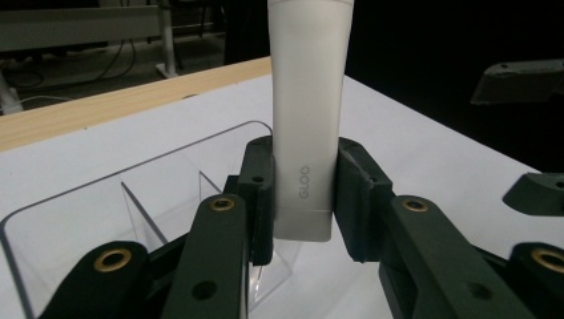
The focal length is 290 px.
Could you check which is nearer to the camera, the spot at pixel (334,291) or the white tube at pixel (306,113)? the white tube at pixel (306,113)
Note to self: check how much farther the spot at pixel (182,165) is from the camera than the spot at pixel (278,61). 8.0 cm
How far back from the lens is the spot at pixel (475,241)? 26.6 cm
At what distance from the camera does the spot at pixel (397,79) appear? 74.2 cm
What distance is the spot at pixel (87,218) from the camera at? 12.9 cm
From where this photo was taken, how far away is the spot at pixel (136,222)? 14.8 cm
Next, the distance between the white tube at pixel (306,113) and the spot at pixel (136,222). 11.6 cm
